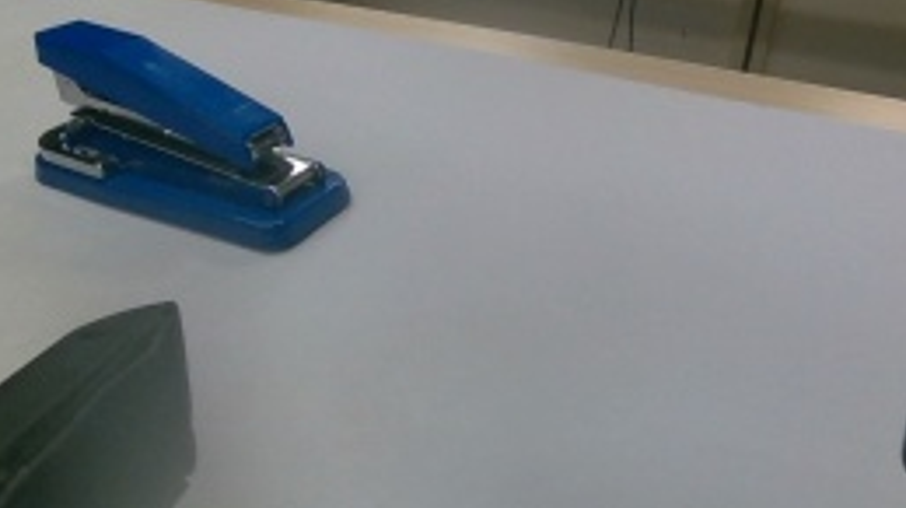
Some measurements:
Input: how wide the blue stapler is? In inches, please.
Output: Close to 2.2 inches.
